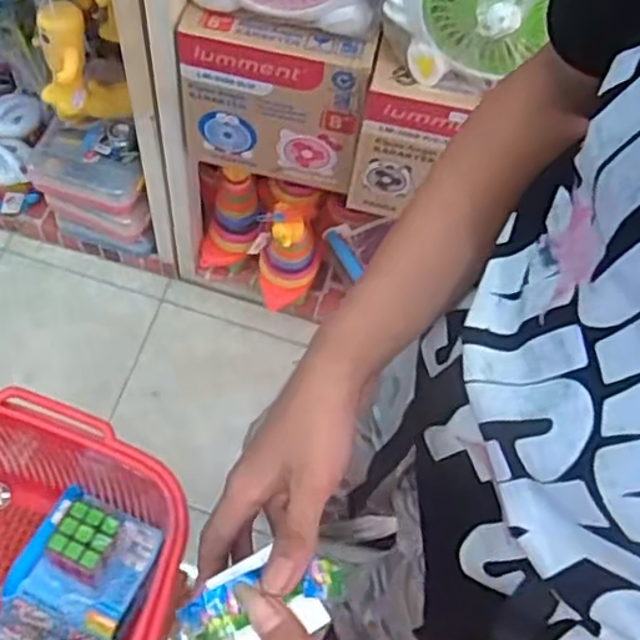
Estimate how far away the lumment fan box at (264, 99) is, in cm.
111.6
